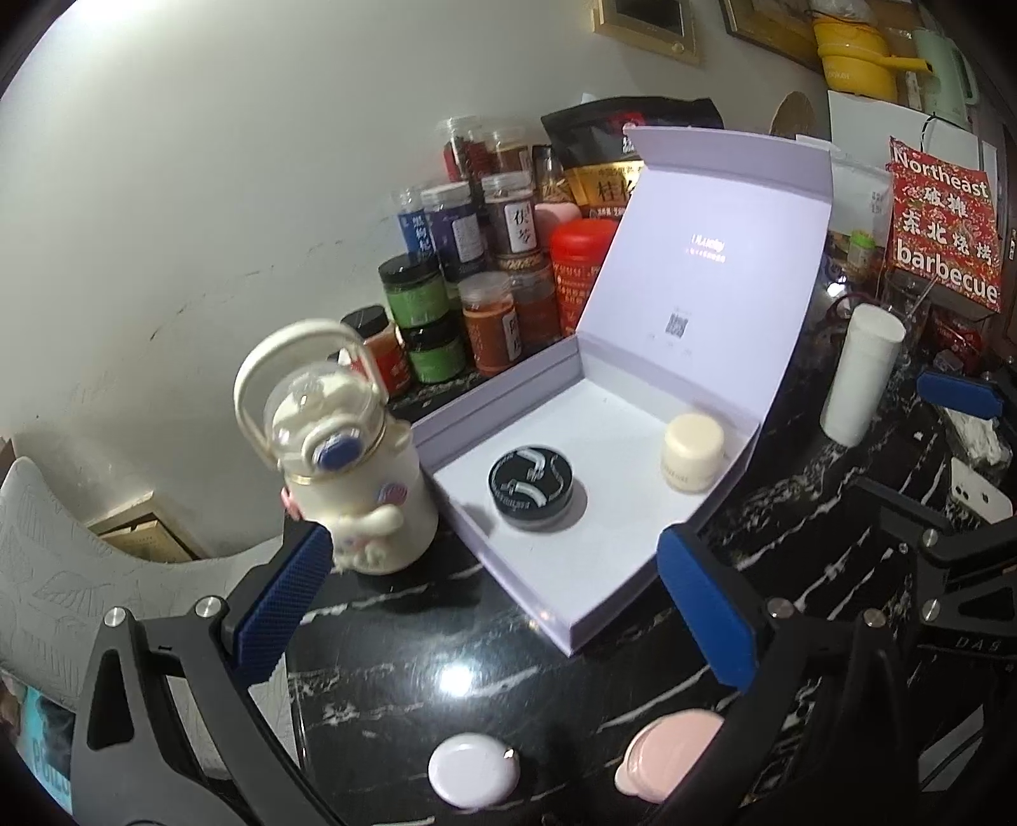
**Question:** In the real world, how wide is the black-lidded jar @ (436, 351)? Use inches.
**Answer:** 2.7 in

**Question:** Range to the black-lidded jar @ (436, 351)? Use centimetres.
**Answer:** 46.8 cm

